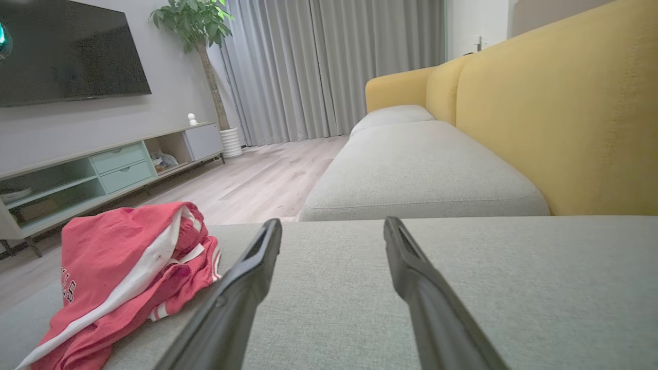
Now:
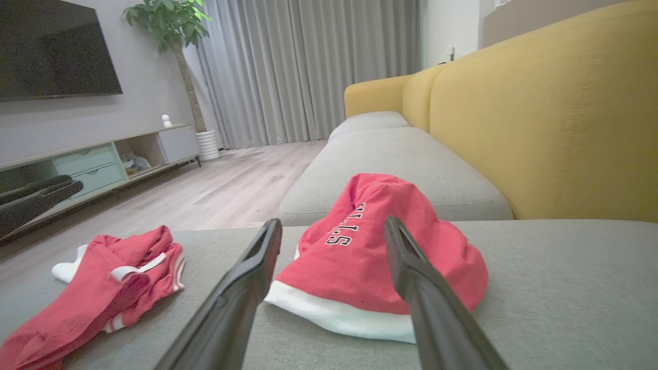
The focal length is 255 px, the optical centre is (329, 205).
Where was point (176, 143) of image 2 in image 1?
[201, 140]
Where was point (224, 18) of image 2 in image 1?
[246, 16]
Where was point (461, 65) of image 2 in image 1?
[490, 55]
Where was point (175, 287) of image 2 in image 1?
[213, 277]
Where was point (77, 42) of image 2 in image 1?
[108, 45]
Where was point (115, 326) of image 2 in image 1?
[159, 314]
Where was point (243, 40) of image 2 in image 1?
[264, 38]
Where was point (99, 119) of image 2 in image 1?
[130, 119]
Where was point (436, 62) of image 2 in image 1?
[462, 53]
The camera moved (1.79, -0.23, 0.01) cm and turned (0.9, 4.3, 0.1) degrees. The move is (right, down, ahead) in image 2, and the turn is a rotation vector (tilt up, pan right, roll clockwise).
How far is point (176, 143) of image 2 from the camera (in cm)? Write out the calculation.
In image 1: (201, 140)
Lens distortion: small
Corrected for the turn = (201, 140) rotated by (-0.9, -4.3, -0.1) degrees = (177, 142)
Parallax in x = 177 - 176 = 1 px, too small to triangulate
Depth by eye ~ 253.3 cm
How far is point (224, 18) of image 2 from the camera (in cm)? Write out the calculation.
In image 1: (246, 16)
Lens distortion: small
Corrected for the turn = (246, 16) rotated by (-0.9, -4.3, -0.1) degrees = (225, 17)
Parallax in x = 225 - 224 = 1 px, too small to triangulate
Depth by eye ~ 319.8 cm
